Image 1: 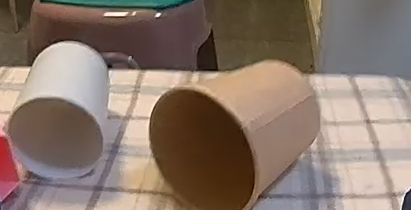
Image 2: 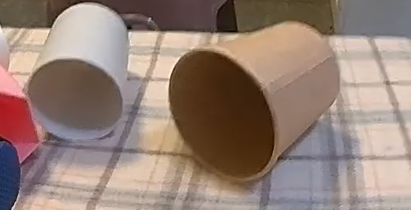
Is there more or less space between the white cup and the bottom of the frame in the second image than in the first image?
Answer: More.
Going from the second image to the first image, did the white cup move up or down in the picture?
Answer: Down.
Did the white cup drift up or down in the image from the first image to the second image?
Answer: Up.
